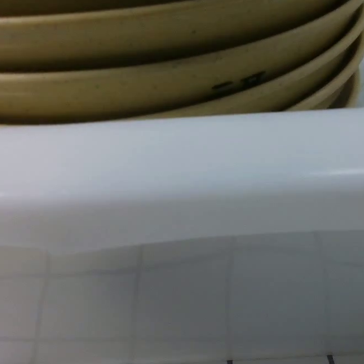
How far is the lowest bowls seen at (118,90) from where the picture was taken? [cm]
16.3 cm.
Which is nearest the camera out of the spot at (362,266) and the spot at (185,353)?
The spot at (362,266).
What's the depth of the spot at (154,96) in this frame? [cm]
16.6 cm.
For this image, is the camera closer to the spot at (75,222) or not, when compared with the spot at (311,17)?
Yes.
